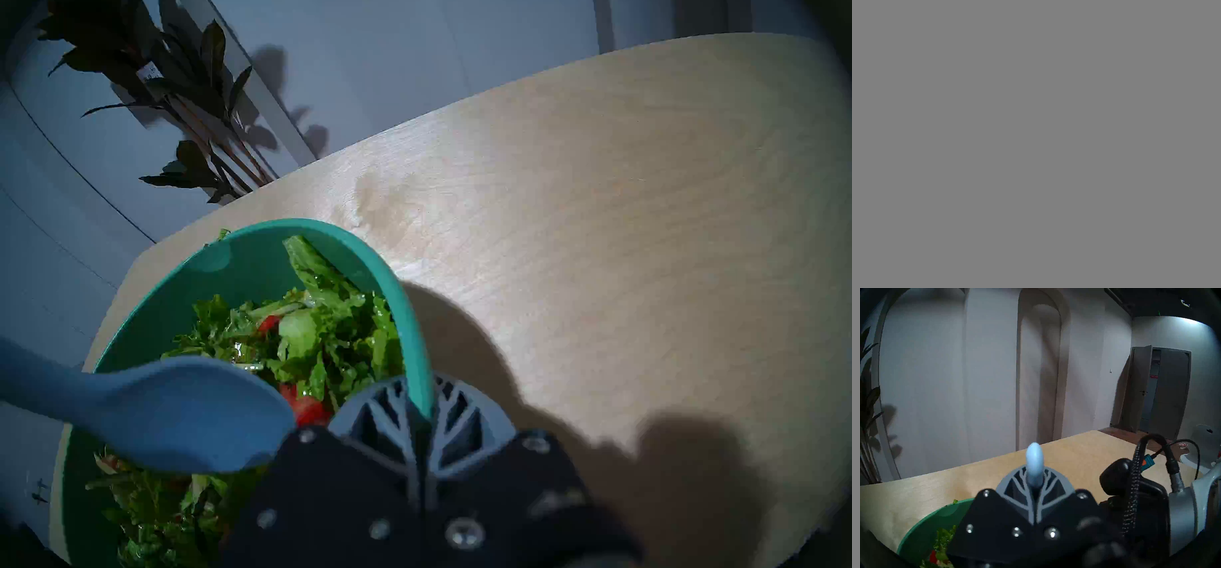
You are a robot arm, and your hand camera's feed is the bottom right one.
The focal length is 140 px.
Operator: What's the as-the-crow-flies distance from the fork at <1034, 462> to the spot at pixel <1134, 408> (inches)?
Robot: About 168.4 inches, straight-line.
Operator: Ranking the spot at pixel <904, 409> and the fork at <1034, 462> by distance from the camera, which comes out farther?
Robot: The farther one is the spot at pixel <904, 409>.
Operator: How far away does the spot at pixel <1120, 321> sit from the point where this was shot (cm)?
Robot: It's roughly 277.1 centimeters from the lens.
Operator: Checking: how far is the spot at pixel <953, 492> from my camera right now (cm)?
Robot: 31.4 centimeters or so.
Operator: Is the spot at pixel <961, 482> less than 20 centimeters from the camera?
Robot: No.
